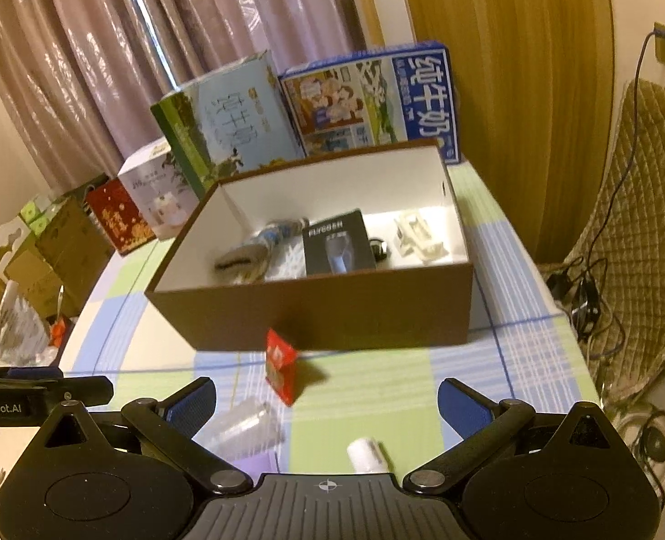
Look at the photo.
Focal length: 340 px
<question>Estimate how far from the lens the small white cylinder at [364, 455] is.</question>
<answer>Around 25.3 cm.</answer>
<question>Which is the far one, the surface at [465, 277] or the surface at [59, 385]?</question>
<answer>That would be the surface at [465, 277].</answer>
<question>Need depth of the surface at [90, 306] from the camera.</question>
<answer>I'd estimate 57.4 cm.</answer>
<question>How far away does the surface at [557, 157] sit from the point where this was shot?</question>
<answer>It's about 66.5 cm away.</answer>
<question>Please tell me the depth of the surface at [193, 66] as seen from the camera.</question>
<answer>Roughly 115.7 cm from the viewpoint.</answer>
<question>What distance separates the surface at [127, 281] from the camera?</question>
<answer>Approximately 59.4 cm.</answer>
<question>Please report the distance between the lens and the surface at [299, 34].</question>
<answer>Maybe 116.0 cm.</answer>
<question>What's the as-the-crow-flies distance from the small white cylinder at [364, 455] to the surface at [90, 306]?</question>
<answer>roughly 62.6 cm</answer>
